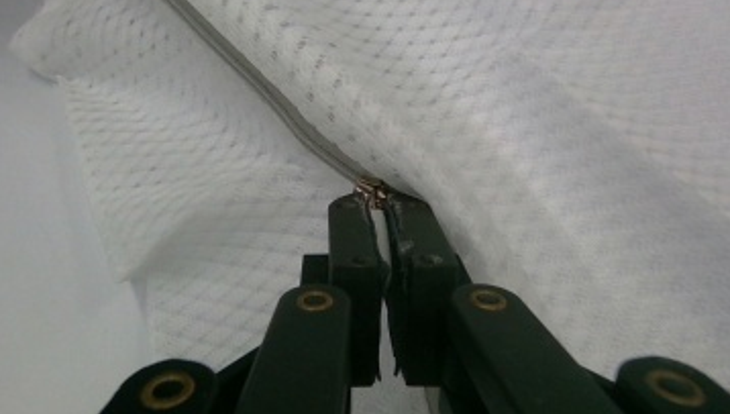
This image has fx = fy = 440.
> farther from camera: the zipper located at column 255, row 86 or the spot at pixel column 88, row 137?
The spot at pixel column 88, row 137, by depth.
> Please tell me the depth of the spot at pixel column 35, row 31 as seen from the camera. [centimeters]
About 18.4 cm.
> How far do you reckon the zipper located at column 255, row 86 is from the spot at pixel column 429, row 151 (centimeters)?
approx 6.3 cm
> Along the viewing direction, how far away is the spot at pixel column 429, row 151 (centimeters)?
About 11.1 cm from the camera.
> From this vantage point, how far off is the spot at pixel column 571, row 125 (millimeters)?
The camera is 133 mm from the spot at pixel column 571, row 125.
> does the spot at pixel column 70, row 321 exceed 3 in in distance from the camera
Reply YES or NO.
YES
